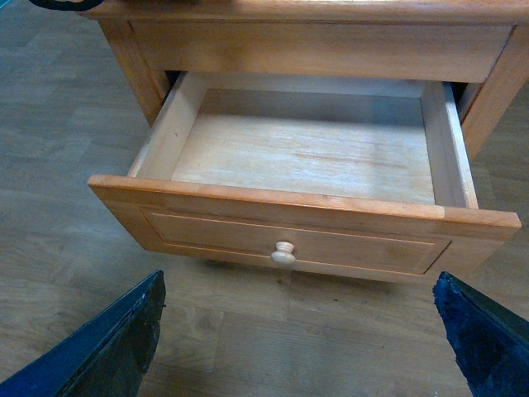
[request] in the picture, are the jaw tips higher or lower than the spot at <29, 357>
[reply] higher
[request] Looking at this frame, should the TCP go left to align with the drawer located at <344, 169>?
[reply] nope
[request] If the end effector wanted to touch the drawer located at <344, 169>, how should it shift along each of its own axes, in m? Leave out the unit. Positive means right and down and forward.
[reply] [0.092, 0.105, 0.312]
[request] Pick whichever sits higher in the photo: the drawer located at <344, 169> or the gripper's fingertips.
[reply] the drawer located at <344, 169>
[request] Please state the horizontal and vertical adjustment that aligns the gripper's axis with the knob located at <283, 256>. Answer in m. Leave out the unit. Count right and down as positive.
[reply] [0.010, 0.138]
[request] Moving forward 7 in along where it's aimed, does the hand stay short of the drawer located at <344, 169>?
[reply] yep
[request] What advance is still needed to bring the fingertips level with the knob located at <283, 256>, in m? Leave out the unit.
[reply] 0.178
